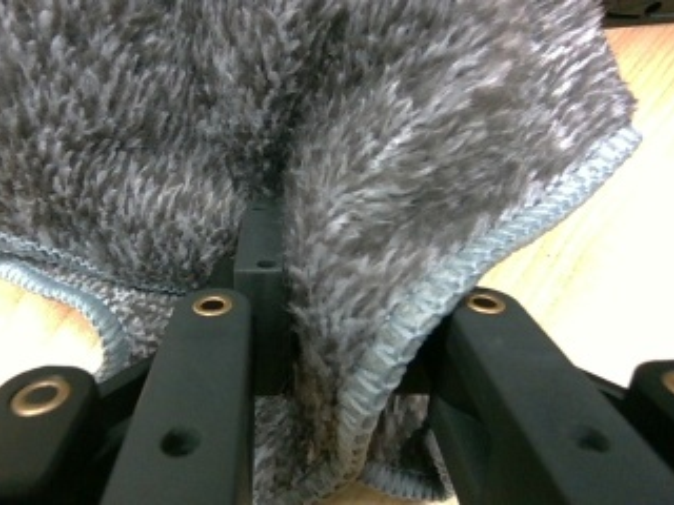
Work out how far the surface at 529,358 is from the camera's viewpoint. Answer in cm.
6.6
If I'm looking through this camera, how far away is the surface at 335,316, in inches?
3.0
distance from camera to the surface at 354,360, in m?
0.077
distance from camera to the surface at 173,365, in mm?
61
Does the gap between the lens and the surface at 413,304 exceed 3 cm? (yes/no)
Yes.
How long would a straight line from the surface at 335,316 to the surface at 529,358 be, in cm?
2.9
